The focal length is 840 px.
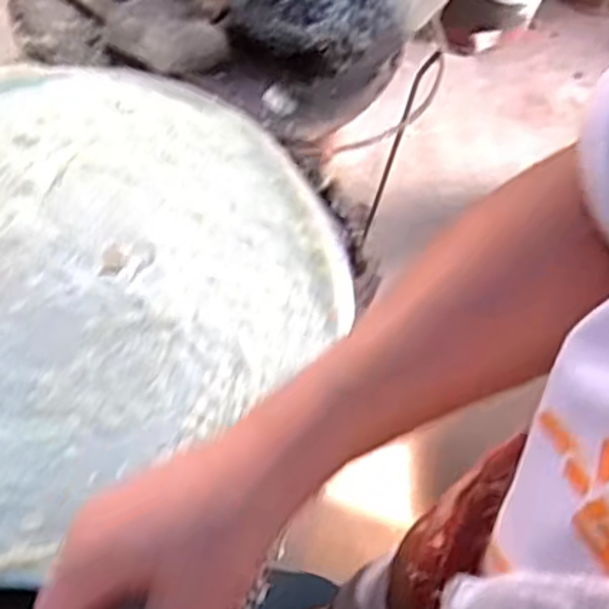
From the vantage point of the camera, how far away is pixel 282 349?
53.2 centimetres

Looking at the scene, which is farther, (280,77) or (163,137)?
(280,77)

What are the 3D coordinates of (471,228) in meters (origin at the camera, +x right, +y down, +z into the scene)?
(0.071, -0.032, 0.374)

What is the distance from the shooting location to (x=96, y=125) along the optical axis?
595 millimetres

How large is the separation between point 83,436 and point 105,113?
246 millimetres

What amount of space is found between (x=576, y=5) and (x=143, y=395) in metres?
1.81

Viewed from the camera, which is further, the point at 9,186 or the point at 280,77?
the point at 280,77

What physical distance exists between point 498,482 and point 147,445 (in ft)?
0.81

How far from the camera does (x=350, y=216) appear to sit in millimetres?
1106

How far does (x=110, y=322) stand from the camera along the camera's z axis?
0.51 metres

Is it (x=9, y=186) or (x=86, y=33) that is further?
(x=86, y=33)

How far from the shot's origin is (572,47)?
202.0 centimetres

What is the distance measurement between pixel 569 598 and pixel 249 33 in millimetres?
652

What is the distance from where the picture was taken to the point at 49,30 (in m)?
0.80

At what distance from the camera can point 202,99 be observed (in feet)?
2.06

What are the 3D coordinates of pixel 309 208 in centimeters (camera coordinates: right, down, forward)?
(0.2, -6.5, 58.6)

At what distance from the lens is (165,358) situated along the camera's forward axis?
51.1cm

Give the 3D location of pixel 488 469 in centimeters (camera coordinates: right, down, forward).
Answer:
(12.7, 11.7, 59.3)

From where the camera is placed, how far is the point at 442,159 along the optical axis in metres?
1.70

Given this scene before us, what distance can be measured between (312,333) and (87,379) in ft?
0.47

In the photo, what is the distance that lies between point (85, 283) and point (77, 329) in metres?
0.03
